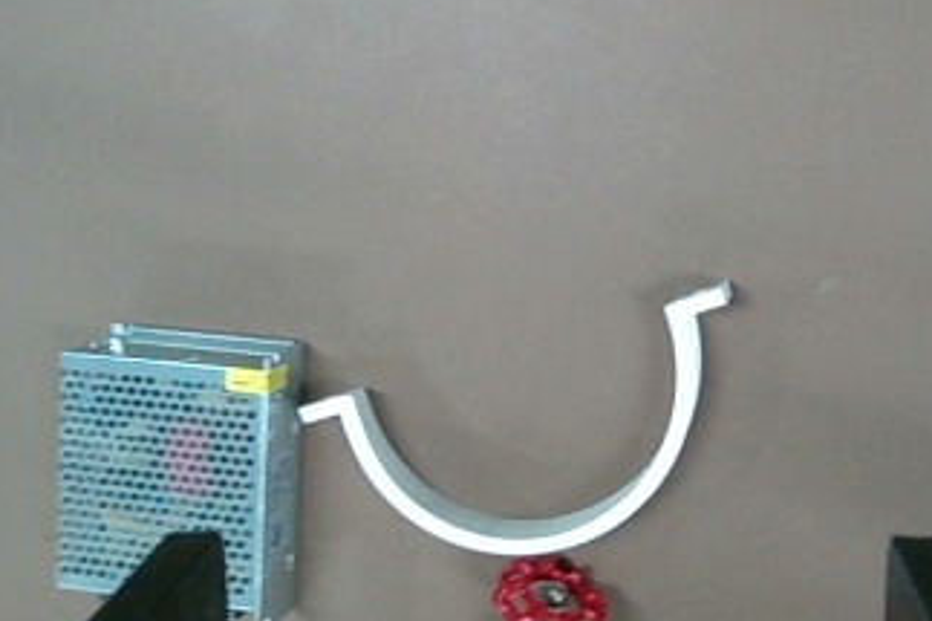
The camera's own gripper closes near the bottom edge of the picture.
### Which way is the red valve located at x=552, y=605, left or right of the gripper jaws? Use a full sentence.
With the gripper as reference, the red valve located at x=552, y=605 sits to the left.

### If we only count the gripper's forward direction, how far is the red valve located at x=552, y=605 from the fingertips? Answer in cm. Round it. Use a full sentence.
Along the tool axis, the red valve located at x=552, y=605 sits beyond the tool tip by 30 cm.

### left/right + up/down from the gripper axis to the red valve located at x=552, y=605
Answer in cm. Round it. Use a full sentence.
The in-plane displacement from the gripper axis to the red valve located at x=552, y=605 amounts to 2 cm to the left and 15 cm down.

